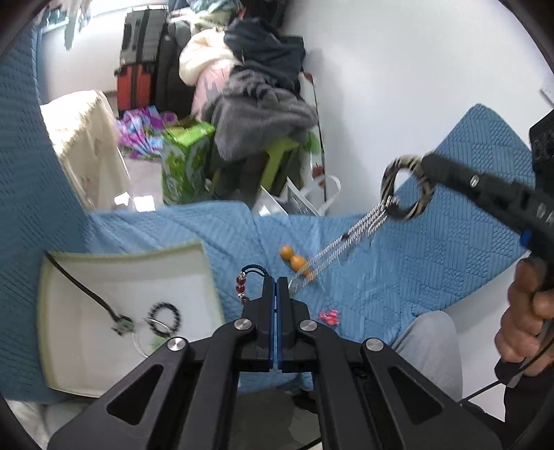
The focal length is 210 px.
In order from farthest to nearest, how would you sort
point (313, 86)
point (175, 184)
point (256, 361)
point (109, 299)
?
point (313, 86), point (175, 184), point (109, 299), point (256, 361)

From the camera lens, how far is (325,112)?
0.797m

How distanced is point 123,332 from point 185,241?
0.644ft

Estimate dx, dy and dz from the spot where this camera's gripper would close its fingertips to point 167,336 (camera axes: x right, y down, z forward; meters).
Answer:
(-0.157, 0.125, 0.126)

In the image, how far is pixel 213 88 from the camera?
0.753 metres

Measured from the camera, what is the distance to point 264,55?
657 millimetres

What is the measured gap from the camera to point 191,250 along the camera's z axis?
253 mm

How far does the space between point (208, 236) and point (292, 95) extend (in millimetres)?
588

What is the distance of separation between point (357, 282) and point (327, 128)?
65.7 centimetres

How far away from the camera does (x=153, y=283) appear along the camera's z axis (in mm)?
294

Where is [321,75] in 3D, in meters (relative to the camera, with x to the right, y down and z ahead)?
(0.213, -0.690, 0.768)

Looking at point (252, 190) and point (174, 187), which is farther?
point (252, 190)

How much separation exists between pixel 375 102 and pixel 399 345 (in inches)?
28.63

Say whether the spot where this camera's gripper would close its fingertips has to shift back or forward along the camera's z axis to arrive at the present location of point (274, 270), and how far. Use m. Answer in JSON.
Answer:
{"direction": "forward", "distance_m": 0.253}

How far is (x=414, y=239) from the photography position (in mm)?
471

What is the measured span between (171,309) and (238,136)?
545 millimetres

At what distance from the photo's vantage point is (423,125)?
0.452 meters

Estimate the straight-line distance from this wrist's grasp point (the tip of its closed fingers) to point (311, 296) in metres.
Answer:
0.273

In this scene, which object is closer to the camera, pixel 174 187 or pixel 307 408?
pixel 307 408

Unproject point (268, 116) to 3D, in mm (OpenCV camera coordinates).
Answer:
(-18, -338, 580)

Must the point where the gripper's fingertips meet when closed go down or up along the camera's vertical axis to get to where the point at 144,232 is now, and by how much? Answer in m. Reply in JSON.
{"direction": "up", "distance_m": 0.027}

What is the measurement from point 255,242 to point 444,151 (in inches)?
19.78

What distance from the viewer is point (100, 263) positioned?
7.93 inches

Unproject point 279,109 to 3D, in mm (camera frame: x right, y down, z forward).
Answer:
(16, -364, 583)

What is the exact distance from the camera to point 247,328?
0.254 ft

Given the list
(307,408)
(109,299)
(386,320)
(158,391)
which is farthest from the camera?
(307,408)

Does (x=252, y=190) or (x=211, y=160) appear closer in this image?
(x=211, y=160)
